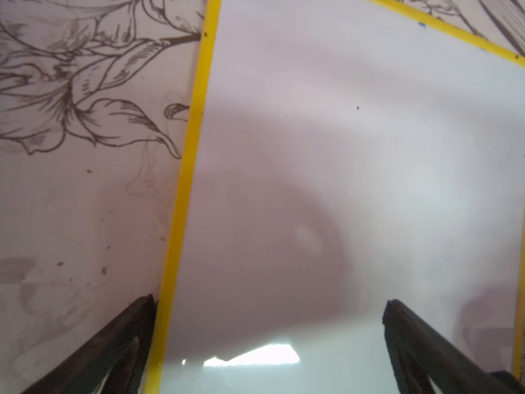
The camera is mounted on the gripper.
(1) How far must the jaws travel forward to reach the level of the whiteboard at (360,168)? A rough figure will do.
Solution: Approx. 5 centimetres.
(2) Gripper needs to go left or right to reach the whiteboard?
Solution: Right.
(3) vertical distance from gripper axis to the whiteboard (tool frame)? A rough figure will do.
Solution: 4 centimetres up.
